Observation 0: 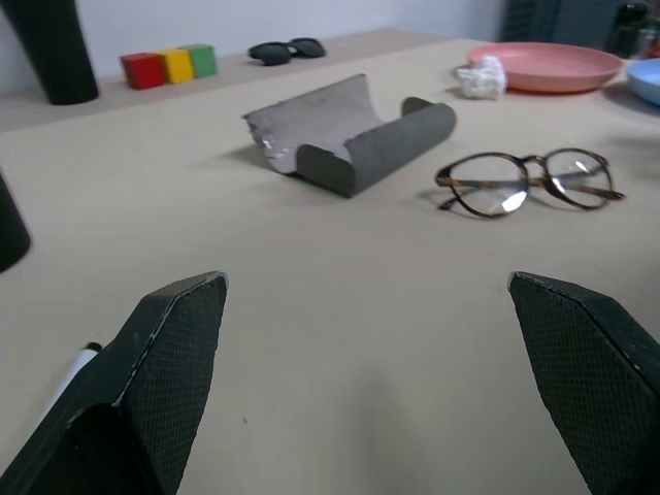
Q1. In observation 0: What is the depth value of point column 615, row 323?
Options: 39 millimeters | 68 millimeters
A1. 68 millimeters

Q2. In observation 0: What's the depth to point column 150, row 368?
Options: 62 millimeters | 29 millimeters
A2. 62 millimeters

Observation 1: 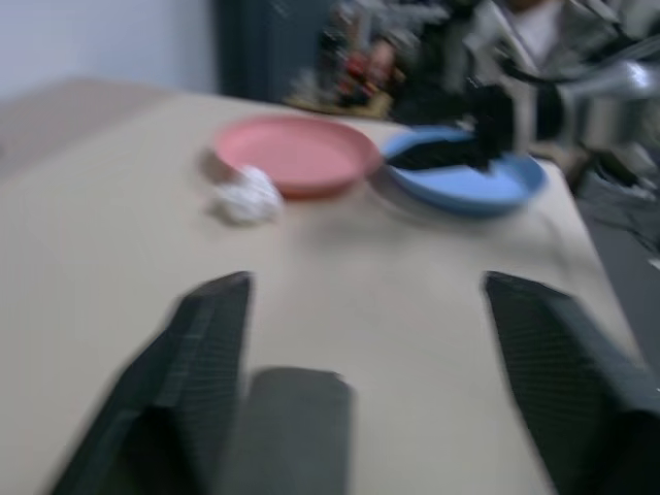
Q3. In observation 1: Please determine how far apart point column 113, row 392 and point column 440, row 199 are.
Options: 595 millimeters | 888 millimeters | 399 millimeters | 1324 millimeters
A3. 399 millimeters

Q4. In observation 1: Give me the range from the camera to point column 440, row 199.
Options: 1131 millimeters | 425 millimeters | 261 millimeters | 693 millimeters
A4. 425 millimeters

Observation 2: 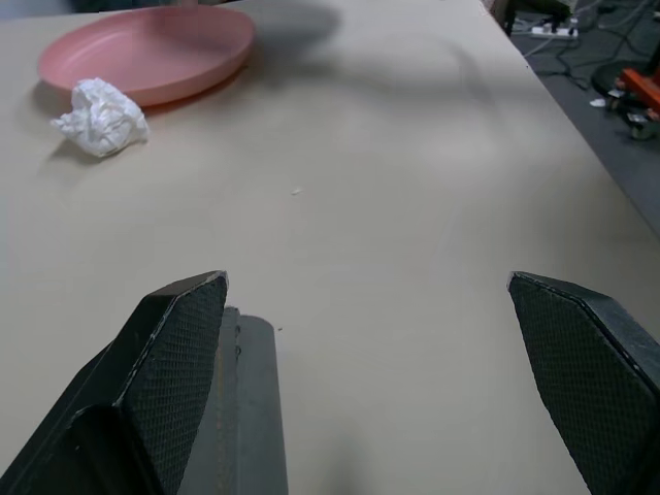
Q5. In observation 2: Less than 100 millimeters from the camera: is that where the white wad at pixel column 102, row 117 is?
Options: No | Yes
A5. No

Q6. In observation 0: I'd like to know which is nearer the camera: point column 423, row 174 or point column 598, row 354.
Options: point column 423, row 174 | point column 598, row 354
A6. point column 598, row 354

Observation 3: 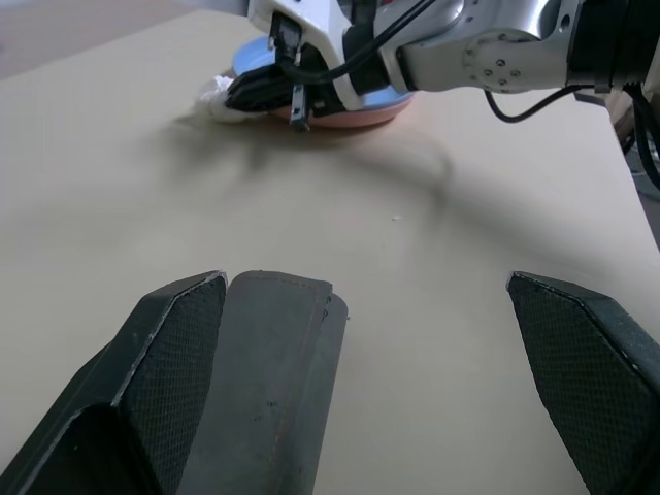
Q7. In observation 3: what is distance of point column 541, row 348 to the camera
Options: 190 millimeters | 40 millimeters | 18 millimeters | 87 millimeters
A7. 87 millimeters

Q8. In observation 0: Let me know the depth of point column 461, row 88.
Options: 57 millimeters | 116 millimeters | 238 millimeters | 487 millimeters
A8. 487 millimeters

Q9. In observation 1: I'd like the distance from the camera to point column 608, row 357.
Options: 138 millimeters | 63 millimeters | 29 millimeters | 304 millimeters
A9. 63 millimeters

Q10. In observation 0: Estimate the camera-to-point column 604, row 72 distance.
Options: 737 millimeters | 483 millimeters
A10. 483 millimeters

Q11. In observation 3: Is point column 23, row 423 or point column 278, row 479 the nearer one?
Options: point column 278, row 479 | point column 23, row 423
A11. point column 278, row 479

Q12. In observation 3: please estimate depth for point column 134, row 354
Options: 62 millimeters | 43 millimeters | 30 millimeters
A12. 62 millimeters

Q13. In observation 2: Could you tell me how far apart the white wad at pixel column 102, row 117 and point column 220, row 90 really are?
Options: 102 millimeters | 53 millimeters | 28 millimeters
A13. 102 millimeters

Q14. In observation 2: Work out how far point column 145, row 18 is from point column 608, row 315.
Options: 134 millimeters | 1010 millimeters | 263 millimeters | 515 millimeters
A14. 515 millimeters

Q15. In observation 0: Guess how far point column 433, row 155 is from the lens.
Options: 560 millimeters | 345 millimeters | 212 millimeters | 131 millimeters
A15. 345 millimeters

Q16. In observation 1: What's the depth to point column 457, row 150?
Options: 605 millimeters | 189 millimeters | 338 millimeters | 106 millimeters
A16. 338 millimeters

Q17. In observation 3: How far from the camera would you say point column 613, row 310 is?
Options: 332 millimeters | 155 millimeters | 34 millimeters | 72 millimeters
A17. 72 millimeters

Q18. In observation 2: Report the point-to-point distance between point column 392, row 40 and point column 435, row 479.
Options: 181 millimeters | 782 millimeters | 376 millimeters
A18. 376 millimeters

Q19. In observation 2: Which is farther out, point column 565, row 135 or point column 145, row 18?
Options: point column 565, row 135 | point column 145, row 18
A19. point column 145, row 18

